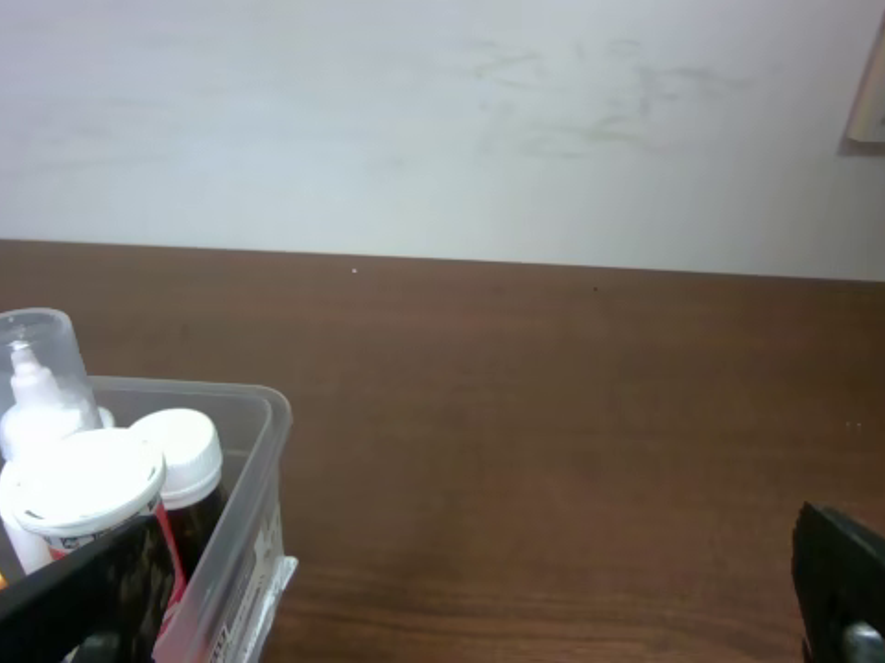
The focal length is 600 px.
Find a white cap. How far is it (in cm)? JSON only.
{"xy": [177, 430], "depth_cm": 19.8}
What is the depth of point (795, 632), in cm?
8.5
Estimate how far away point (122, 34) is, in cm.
54.2
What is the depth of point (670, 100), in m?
0.555
